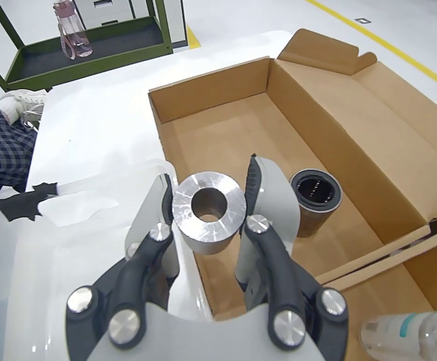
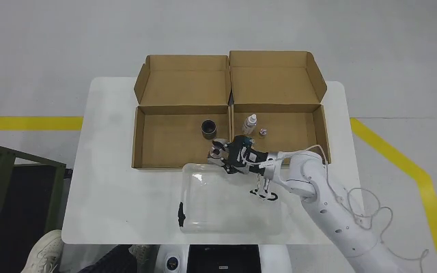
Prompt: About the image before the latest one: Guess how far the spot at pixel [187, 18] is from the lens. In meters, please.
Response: 2.087

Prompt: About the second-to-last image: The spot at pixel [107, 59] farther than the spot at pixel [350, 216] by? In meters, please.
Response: 0.548

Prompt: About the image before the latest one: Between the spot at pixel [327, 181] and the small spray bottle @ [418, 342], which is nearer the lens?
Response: small spray bottle @ [418, 342]

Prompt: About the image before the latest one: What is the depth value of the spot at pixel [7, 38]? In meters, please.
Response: 2.175

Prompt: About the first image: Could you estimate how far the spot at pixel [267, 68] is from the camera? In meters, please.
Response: 0.368

